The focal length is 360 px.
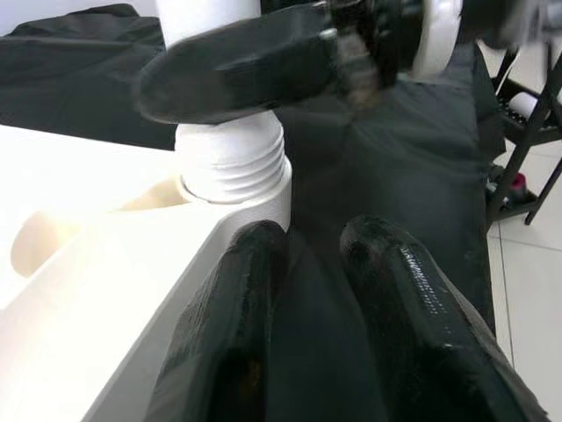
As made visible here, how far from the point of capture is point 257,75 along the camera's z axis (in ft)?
0.381

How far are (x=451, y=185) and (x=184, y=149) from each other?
17.3cm

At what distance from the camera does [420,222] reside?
20.8 centimetres

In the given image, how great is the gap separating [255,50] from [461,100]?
0.275 meters

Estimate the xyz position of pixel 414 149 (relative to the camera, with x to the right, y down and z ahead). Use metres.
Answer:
(0.097, -0.045, 0.267)

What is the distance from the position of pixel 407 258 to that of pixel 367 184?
0.172m

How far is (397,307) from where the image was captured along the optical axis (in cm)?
6.5

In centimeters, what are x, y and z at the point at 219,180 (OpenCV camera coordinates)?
(-3.1, -1.3, 16.3)

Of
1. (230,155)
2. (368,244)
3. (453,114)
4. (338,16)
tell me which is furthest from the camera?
(453,114)

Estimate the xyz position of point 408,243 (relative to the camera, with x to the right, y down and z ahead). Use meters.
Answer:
(0.026, 0.008, 0.075)

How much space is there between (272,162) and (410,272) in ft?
0.371

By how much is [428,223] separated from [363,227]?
0.134 m

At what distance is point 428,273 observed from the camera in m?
0.067

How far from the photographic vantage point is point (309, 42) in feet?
0.364

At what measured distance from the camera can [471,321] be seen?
0.059m

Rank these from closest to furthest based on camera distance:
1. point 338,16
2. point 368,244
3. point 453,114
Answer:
point 368,244, point 338,16, point 453,114

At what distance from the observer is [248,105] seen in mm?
127

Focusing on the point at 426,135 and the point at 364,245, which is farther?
the point at 426,135

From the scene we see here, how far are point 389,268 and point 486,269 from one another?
0.159 metres

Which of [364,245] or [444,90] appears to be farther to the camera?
[444,90]

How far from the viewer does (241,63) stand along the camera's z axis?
0.114 metres

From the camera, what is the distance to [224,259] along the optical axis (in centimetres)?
7.7
